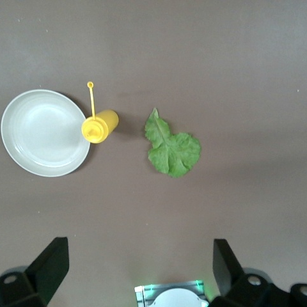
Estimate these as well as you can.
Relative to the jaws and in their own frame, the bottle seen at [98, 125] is 8.8 cm to the left, 7.8 cm up and 26.2 cm forward.
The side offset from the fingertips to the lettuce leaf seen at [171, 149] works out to 4.3 cm to the right.
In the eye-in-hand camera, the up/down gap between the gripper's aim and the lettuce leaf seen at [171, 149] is 2.3 cm up.
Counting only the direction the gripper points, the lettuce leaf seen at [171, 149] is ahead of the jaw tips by 42.2 cm.
